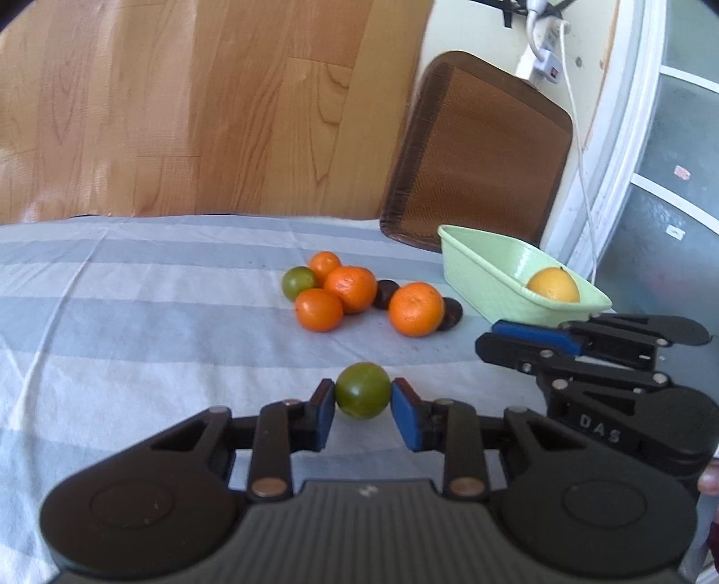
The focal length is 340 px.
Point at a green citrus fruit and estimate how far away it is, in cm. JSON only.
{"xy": [363, 390], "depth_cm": 14.3}
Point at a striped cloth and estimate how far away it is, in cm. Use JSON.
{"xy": [135, 314], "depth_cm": 18.7}
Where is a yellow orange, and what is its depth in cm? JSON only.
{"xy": [553, 285], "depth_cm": 30.1}
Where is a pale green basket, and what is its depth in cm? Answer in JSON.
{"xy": [477, 278], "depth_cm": 30.2}
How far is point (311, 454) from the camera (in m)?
0.145
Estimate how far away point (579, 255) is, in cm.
63.4
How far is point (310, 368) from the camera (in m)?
0.195
